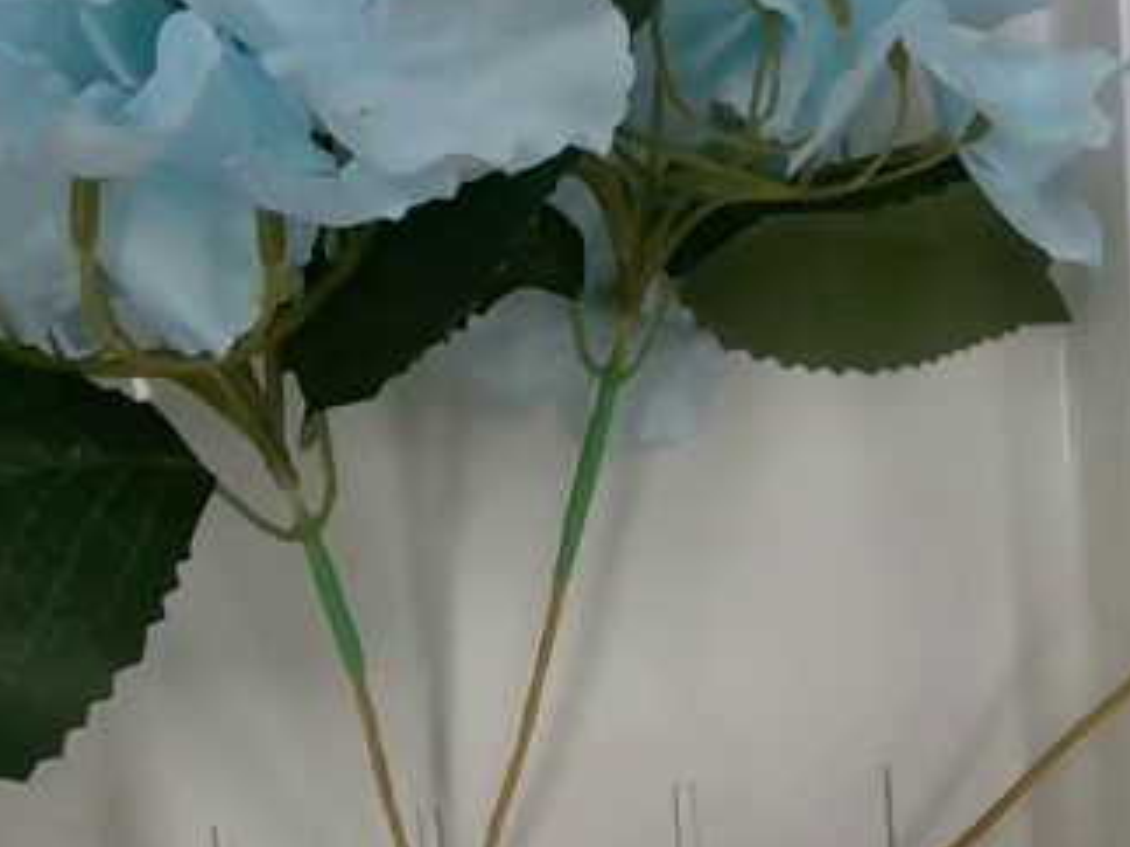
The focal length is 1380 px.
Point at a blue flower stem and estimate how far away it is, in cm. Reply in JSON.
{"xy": [617, 372], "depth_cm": 31.0}
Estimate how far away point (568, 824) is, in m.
0.32
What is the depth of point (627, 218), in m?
0.28
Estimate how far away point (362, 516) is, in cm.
31.3
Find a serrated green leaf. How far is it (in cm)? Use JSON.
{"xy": [949, 271], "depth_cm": 31.3}
